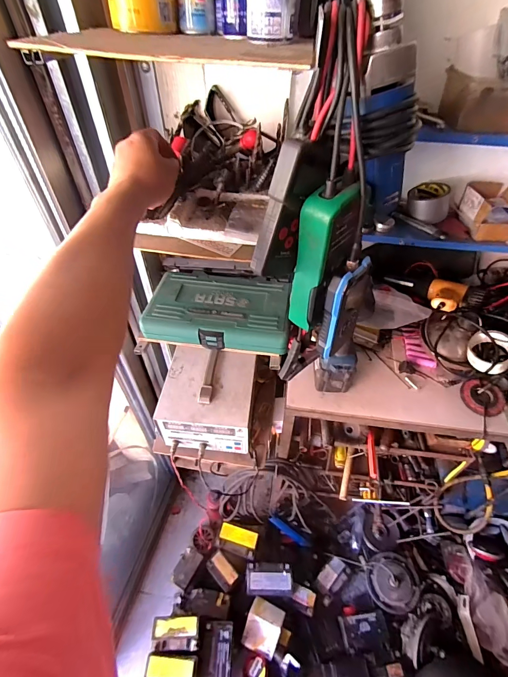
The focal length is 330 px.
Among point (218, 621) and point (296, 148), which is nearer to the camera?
point (296, 148)

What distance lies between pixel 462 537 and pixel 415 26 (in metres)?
1.637

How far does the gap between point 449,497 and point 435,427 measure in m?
0.672

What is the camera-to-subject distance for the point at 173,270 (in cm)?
76.3

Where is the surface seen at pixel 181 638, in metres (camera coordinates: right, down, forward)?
(-0.201, 0.832, 0.928)

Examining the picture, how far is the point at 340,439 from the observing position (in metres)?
0.866

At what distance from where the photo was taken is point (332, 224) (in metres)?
0.343

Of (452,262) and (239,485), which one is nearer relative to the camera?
(452,262)

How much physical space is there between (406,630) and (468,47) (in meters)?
1.563

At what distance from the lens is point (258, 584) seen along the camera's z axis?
1.096 meters

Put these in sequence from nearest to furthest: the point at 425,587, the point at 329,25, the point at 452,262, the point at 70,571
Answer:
the point at 70,571 → the point at 329,25 → the point at 452,262 → the point at 425,587

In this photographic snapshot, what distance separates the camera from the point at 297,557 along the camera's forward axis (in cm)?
121.5

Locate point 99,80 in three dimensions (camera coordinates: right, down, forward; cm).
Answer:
(-23.0, -38.4, 49.7)

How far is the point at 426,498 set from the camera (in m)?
1.146

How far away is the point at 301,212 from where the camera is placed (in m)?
0.356

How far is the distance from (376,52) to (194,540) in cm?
152.4

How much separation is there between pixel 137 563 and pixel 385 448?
3.496 feet

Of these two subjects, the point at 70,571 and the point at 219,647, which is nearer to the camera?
the point at 70,571

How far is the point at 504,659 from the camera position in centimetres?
103.6

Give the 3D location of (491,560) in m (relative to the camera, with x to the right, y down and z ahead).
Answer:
(0.820, 0.768, 1.155)

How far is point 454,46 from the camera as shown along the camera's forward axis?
65.1cm

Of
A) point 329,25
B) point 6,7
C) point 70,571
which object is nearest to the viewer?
point 70,571

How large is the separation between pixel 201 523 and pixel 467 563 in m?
1.010
